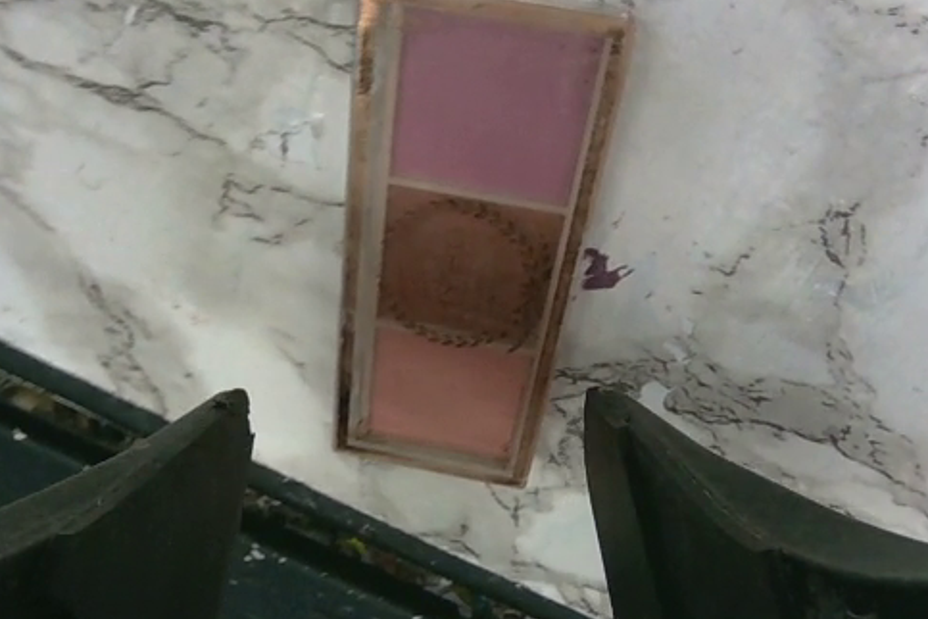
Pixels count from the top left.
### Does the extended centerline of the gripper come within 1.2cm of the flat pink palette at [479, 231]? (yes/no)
No

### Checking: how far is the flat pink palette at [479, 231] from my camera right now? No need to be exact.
15cm

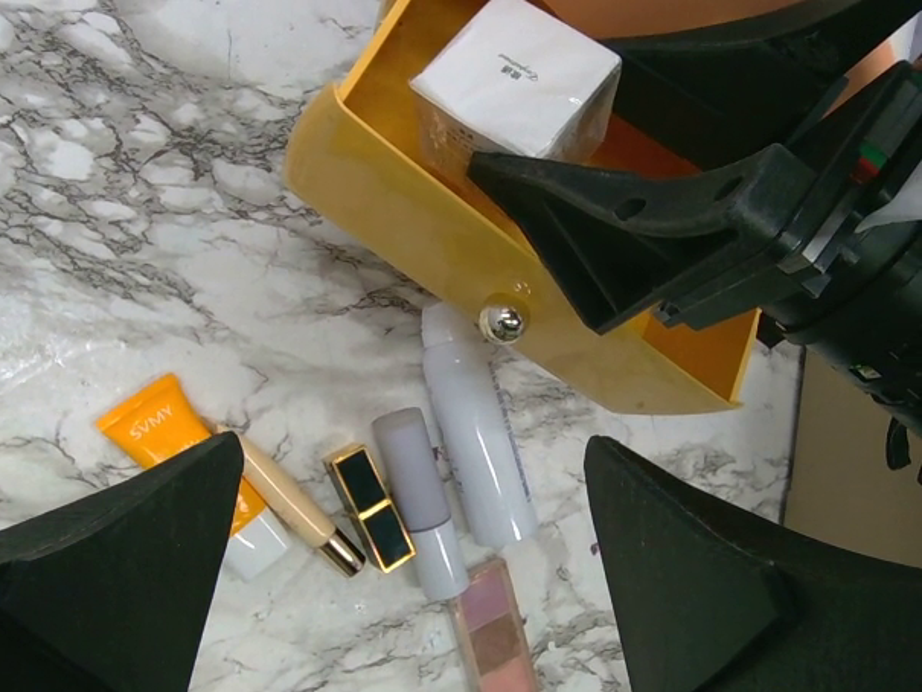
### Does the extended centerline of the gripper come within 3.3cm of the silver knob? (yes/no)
No

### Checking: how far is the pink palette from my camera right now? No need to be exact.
40cm

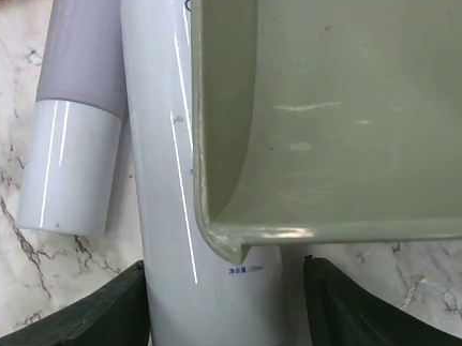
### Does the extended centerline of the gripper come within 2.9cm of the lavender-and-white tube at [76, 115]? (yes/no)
No

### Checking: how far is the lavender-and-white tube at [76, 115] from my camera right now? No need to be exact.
15cm

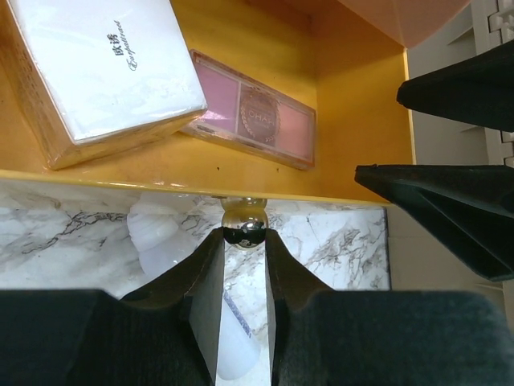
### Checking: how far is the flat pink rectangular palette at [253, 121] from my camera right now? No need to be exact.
20cm

